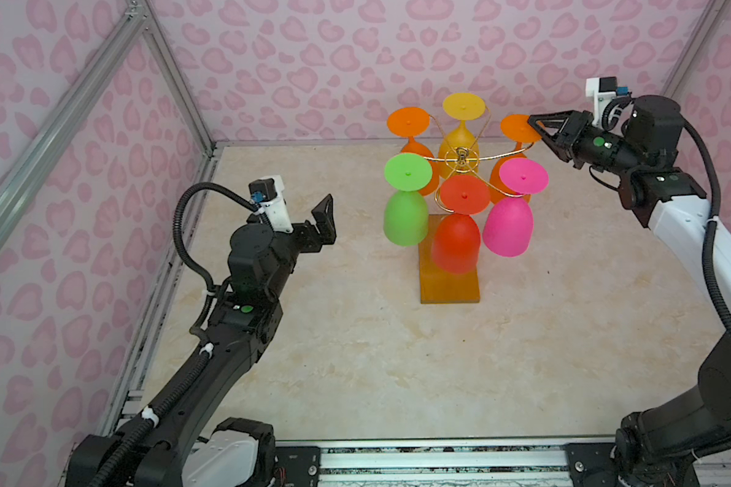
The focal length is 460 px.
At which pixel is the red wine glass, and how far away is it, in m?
(457, 235), 0.740 m
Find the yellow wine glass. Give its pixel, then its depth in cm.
(459, 154), 75.5 cm
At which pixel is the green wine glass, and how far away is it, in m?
(406, 207), 0.771 m
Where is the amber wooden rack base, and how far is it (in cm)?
(436, 284), 94.1 cm
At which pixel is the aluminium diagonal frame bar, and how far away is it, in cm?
(127, 26), 88.8 cm
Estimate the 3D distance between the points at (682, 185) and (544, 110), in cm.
62.6
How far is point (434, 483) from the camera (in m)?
0.739
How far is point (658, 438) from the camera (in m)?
0.619
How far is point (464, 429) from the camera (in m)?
0.792
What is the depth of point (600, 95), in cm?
73.3
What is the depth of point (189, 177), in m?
1.193
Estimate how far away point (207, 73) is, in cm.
109.4
